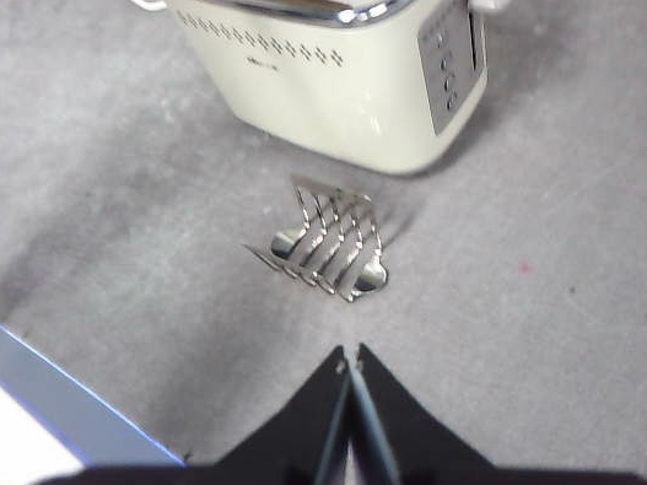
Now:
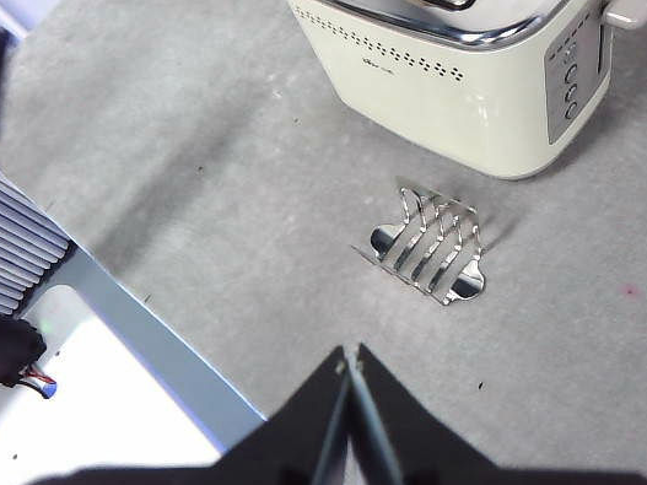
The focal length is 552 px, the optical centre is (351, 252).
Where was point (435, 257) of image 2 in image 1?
[337, 257]
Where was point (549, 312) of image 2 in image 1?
[451, 297]
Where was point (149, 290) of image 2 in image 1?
[28, 324]
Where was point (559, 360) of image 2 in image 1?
[464, 341]
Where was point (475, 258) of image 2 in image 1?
[377, 253]
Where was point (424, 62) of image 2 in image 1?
[304, 49]
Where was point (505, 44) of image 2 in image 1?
[377, 22]
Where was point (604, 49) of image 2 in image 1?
[476, 43]
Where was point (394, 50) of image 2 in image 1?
[275, 42]
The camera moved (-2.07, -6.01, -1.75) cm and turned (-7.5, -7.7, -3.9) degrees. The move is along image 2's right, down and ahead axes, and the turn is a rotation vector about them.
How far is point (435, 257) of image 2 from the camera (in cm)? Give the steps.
Same point in image 1: (337, 257)
Lens distortion: small
Without the rotation = (337, 257) rotated by (7.5, 7.7, 3.9) degrees = (414, 186)
Parallax in y = 186 - 257 = -71 px
Pixels from centre = 186 - 252 = -66 px
Depth = (focal length * move down - pixels from centre * move ahead) / parallax = (552 * (-6.01) - (-66) * (-1.75)) / (-71) = (-3317.52 - 115.5) / (-71) = -3433.02 / (-71) = 48.4 cm
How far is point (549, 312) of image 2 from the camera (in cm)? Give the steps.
Same point in image 1: (451, 297)
Lens distortion: small
Without the rotation = (451, 297) rotated by (7.5, 7.7, 3.9) degrees = (529, 234)
Parallax in y = 234 - 312 = -78 px
Pixels from centre = 234 - 252 = -18 px
Depth = (focal length * move down - pixels from centre * move ahead) / parallax = (552 * (-6.01) - (-18) * (-1.75)) / (-78) = (-3317.52 - 31.5) / (-78) = -3349.02 / (-78) = 42.9 cm
